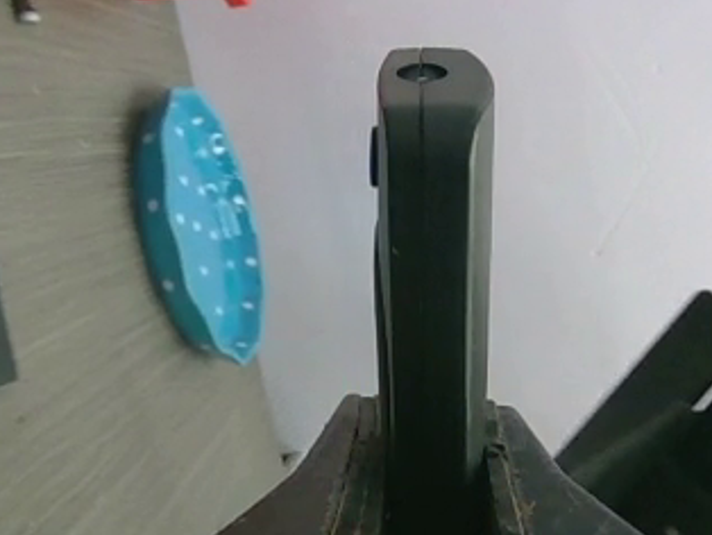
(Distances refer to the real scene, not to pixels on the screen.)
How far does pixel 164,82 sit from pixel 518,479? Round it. 61 cm
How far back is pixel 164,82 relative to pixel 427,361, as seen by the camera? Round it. 57 cm
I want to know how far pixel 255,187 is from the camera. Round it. 78 cm
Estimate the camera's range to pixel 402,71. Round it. 10 cm
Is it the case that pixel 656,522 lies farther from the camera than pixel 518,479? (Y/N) Y
